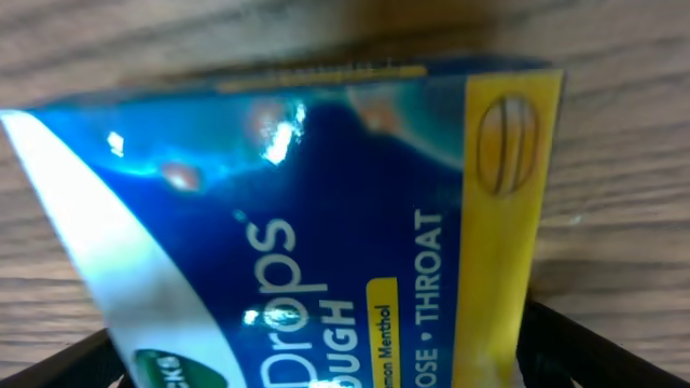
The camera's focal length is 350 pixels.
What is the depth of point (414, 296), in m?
0.061
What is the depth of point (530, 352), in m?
0.086
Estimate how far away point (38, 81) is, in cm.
7.7
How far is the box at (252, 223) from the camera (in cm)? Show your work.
Real size ~ 8.0 cm
Edges: (53, 223), (537, 223)
Size in the image = 537 - 53 = 484 px
Depth = focal length * real size / size in the image = 350 * 8.0 / 484 = 5.8 cm
